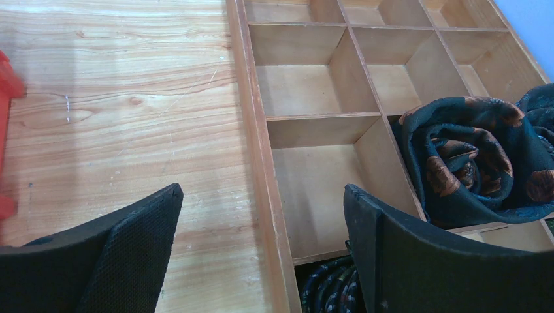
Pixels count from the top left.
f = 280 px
Question: Depth to point (99, 42), please.
Answer: 23.5 centimetres.

Question: Please report the distance between the lens and point (341, 231).
Answer: 19.8 centimetres.

Question: is point (197, 295) nearer to camera compared to point (304, 109)
Answer: Yep.

Question: Is point (500, 244) less than 35 centimetres out from the lens?
Answer: Yep.

Question: What distance separates point (297, 93) from the camera?
Answer: 24.2 centimetres.

